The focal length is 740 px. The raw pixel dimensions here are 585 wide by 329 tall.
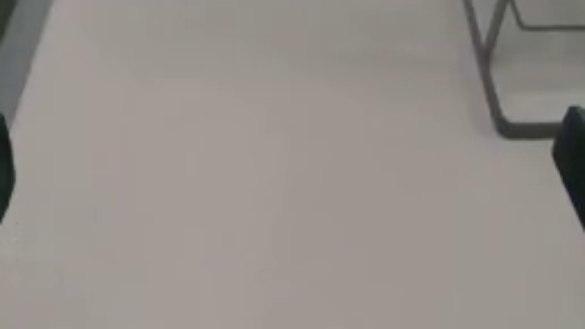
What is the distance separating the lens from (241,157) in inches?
15.19

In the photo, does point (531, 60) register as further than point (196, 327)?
Yes

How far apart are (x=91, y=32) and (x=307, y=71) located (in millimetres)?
138

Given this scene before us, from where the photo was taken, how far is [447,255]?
34.9 cm

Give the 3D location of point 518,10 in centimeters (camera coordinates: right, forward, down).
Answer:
(13.4, 45.2, -9.2)

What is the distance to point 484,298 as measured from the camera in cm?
33.5

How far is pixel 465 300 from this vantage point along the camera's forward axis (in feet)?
1.098

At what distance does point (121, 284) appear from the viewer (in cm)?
34.0

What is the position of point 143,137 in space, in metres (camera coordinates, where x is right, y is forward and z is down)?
(-0.081, 0.394, -0.015)

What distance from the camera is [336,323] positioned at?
0.328m

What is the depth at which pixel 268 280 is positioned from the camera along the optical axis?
341 mm

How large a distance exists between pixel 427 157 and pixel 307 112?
0.069 m

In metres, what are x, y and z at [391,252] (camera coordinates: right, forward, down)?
(0.045, 0.349, 0.041)

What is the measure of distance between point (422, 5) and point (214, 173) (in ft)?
0.584

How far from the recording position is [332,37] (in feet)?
1.455

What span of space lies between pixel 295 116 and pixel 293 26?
7.5 centimetres

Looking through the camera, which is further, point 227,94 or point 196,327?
point 227,94

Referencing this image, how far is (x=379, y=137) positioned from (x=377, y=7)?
10.6 centimetres

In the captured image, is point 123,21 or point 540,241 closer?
point 540,241

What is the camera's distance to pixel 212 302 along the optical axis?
334 millimetres
